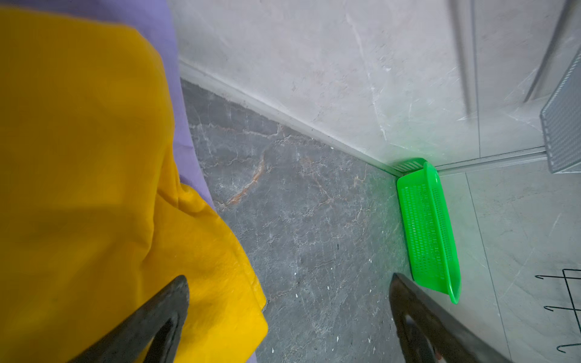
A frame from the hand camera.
What left-right shift would put the TCP in line with the yellow t-shirt at pixel 106,228? Roughly is fine.
Answer:
9 cm left
Please report the up or down distance, in the wrist camera image, between the gripper's pointing line and the yellow t-shirt at pixel 106,228. Roughly is fine.
Answer:
2 cm up
